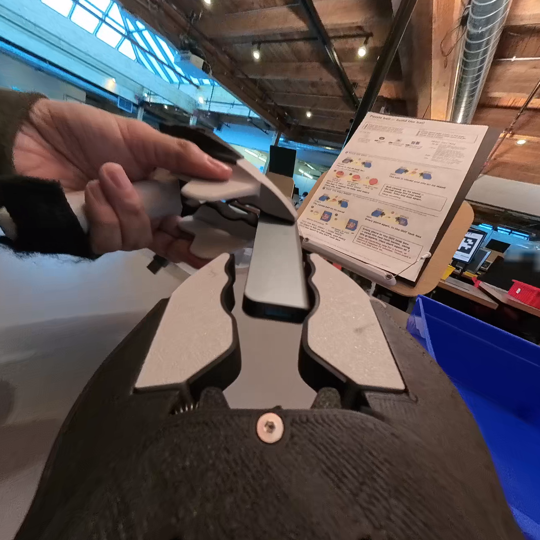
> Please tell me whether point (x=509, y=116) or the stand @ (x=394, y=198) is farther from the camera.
The farther one is point (x=509, y=116).
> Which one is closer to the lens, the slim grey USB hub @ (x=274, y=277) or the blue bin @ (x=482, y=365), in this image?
The slim grey USB hub is nearer.
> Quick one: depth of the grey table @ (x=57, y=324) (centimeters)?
Somewhere near 21.2 cm.
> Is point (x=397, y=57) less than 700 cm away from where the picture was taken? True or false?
true
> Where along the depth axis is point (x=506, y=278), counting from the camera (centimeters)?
The depth is 205.7 cm.
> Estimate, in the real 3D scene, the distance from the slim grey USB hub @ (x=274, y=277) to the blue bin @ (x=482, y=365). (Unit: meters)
About 0.425 m apart.
